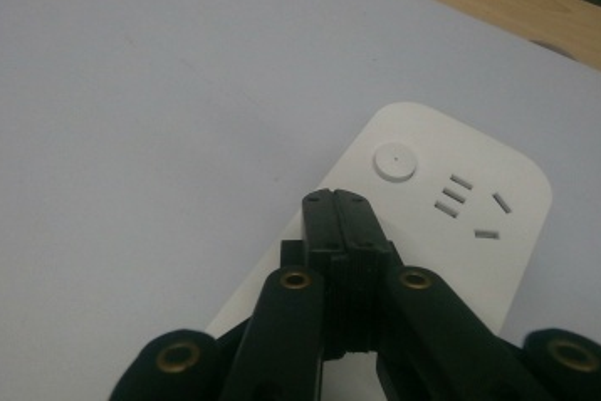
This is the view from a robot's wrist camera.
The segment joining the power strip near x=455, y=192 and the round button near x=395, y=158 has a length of 2.3 cm.
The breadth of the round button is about 1.4 cm.
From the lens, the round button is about 12.5 cm away.
